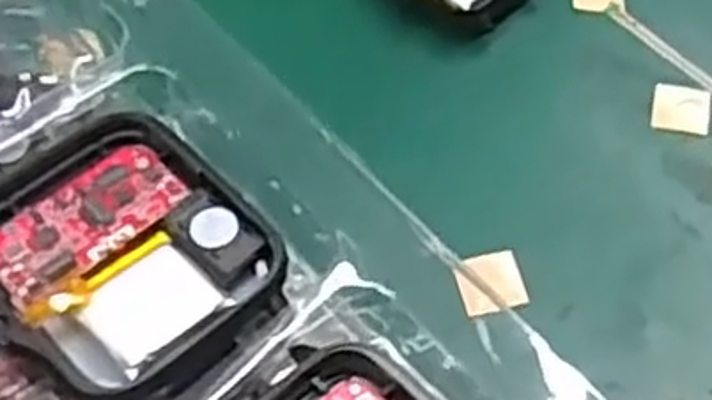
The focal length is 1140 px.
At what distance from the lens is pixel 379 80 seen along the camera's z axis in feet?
1.02

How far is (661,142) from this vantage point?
296mm

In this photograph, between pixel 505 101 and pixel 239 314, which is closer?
pixel 239 314

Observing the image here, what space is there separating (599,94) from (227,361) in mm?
167

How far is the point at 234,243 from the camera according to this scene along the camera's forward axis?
180 mm

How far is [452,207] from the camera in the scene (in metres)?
0.29

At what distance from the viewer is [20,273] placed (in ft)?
0.59

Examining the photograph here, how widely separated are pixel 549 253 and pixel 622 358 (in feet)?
0.10

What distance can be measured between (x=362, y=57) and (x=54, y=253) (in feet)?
0.49

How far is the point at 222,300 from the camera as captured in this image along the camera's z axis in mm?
176

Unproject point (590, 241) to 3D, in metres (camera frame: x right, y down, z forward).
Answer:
(0.059, 0.011, 0.282)

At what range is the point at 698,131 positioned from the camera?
0.970ft

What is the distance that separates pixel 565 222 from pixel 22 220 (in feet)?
0.48

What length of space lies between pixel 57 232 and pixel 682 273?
0.512ft

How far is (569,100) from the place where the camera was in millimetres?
307

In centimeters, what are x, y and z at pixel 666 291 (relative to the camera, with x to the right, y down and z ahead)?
(7.6, 2.2, 27.3)

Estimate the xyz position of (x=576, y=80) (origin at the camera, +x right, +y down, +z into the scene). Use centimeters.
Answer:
(6.1, -3.3, 31.0)

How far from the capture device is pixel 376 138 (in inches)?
11.81

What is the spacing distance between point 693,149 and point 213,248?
160 mm
